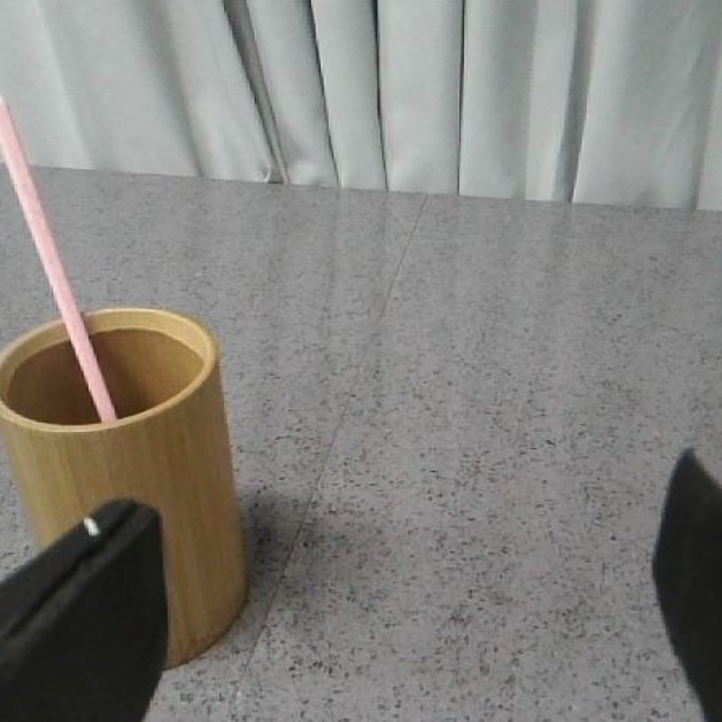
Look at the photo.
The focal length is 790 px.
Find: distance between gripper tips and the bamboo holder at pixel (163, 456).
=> 18.4 cm
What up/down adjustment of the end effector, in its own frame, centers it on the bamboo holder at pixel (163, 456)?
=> down by 6.9 cm
